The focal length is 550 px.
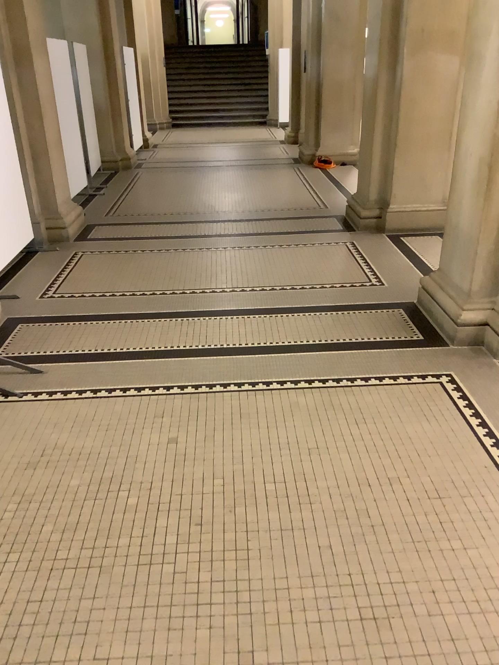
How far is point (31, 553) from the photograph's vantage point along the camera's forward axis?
206 centimetres

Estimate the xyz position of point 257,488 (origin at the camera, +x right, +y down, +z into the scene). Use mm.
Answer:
(38, 693, 2350)

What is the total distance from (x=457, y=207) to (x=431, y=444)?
65.0 inches

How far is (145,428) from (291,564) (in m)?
1.09

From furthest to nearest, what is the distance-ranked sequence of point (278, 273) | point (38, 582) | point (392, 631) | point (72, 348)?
point (278, 273) → point (72, 348) → point (38, 582) → point (392, 631)

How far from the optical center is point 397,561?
1986 mm

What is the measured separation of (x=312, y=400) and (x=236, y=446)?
0.56m

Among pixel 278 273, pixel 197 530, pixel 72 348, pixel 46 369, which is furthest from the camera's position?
pixel 278 273

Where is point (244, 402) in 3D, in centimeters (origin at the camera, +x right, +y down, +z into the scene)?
(-2, 41, 296)

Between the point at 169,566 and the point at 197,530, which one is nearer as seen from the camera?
the point at 169,566

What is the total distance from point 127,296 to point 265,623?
120 inches

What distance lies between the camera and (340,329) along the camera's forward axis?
3730 mm

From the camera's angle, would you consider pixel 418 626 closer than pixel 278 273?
Yes

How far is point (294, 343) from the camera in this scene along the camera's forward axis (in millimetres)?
3576

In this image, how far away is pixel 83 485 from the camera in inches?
94.0

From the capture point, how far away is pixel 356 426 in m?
2.74

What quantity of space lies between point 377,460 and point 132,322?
2.12 metres

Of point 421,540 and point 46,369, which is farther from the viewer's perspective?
point 46,369

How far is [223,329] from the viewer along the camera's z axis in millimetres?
3785

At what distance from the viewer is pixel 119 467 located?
2.50 meters

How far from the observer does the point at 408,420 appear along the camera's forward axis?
2.77m

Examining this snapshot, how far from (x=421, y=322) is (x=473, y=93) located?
1.46m

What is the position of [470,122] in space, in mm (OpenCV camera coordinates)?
(1312, -1201, 3273)
